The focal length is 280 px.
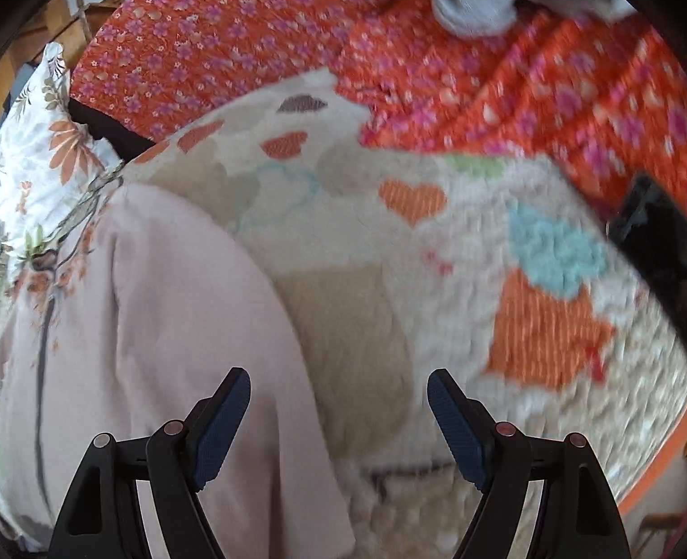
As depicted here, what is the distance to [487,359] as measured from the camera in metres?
0.132

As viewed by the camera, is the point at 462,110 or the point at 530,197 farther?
the point at 462,110

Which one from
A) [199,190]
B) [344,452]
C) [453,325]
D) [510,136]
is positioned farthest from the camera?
[199,190]

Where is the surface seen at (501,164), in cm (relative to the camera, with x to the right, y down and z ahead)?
(15.2, -11.3, 21.9)

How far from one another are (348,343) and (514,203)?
0.176 meters

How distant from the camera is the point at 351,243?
19.8 centimetres

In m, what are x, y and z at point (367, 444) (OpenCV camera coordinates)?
(0.012, 0.083, 0.122)

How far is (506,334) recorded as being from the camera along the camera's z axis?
0.137 m

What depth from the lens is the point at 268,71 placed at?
16.52 inches

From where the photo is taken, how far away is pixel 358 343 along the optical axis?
15.4cm

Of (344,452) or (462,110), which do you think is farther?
(462,110)

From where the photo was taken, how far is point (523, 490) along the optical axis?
41 mm

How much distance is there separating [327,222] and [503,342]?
15.3 centimetres

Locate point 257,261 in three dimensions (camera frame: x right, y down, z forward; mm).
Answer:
(-65, -14, 204)

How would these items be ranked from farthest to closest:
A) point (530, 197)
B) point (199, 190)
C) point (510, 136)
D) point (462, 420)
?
point (199, 190) > point (510, 136) > point (530, 197) > point (462, 420)

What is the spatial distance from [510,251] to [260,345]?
177mm

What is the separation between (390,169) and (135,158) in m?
0.491

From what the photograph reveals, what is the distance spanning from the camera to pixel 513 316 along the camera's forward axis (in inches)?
5.60

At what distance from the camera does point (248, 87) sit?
0.431m

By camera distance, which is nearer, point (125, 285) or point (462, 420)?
point (462, 420)

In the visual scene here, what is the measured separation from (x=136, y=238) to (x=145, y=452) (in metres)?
0.253

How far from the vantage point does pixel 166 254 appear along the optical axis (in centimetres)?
20.8

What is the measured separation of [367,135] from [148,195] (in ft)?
0.863
